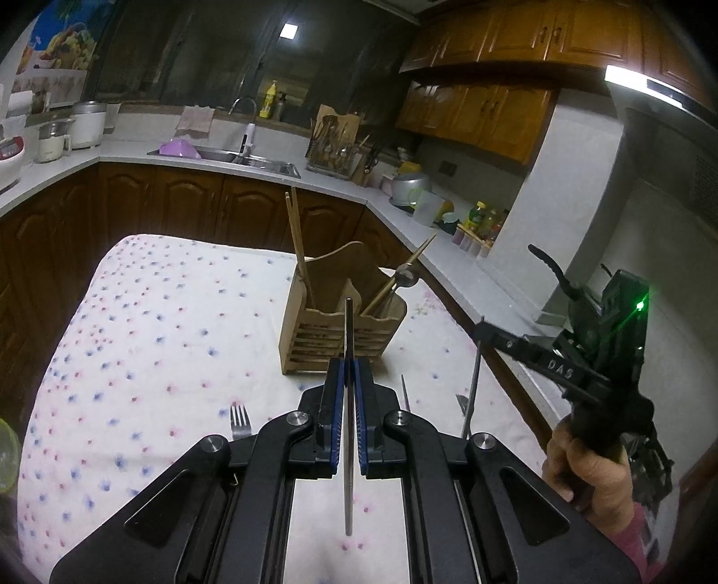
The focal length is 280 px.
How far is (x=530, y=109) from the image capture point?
72.4 centimetres

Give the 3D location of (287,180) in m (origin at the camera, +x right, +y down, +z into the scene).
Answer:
(-0.270, -0.532, 1.188)

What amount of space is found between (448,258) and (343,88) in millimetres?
1475

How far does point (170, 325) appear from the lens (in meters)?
0.354

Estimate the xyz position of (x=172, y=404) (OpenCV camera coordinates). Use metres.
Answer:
(-0.204, 0.128, 0.262)

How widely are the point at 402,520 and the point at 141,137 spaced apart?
2.104 metres

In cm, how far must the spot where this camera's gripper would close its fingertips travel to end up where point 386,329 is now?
25.3

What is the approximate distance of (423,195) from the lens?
1.274 meters

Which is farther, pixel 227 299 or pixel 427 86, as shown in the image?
pixel 427 86

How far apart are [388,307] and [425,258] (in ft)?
1.785

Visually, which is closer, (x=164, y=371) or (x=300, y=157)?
(x=164, y=371)

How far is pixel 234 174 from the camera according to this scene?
1.096 meters

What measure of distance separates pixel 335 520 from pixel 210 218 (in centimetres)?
130.6

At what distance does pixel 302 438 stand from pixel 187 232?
1.396m

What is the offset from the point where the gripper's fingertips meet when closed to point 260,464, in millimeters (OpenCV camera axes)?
(-21, 7, -73)

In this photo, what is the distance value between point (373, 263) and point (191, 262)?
0.369 m

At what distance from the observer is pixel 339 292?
1.285ft

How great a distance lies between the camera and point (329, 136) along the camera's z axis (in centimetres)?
144.7

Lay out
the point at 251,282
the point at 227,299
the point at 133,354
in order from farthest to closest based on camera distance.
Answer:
1. the point at 251,282
2. the point at 227,299
3. the point at 133,354

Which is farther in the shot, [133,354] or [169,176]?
[169,176]

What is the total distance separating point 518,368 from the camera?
0.511 meters

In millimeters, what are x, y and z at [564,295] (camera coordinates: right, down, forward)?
(761, 1, 744)

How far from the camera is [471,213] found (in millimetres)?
1271

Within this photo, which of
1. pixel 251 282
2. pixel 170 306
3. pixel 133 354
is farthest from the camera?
pixel 251 282

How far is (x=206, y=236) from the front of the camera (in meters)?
1.226

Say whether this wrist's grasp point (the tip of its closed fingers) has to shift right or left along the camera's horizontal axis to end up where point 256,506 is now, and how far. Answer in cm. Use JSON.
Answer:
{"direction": "left", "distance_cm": 1.8}

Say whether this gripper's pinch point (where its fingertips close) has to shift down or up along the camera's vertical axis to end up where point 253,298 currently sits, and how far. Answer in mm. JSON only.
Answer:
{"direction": "up", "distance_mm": 30}
